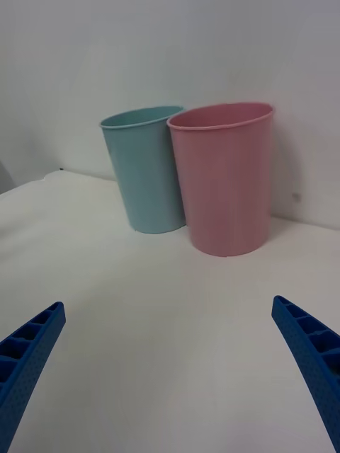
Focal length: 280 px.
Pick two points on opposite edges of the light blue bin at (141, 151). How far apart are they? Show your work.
Actual size ~ 26.1 cm
Opposite edges: (141, 109), (143, 232)
Size in the image = sqrt((143 - 141)**2 + (232 - 109)**2) = 123 px
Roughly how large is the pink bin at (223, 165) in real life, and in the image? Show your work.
Actual size ~ 26.4 cm
Opposite edges: (218, 104), (240, 254)
Size in the image = sqrt((240 - 218)**2 + (254 - 104)**2) = 152 px
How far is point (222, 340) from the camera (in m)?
0.343
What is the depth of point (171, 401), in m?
0.292
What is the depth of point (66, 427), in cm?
28.6
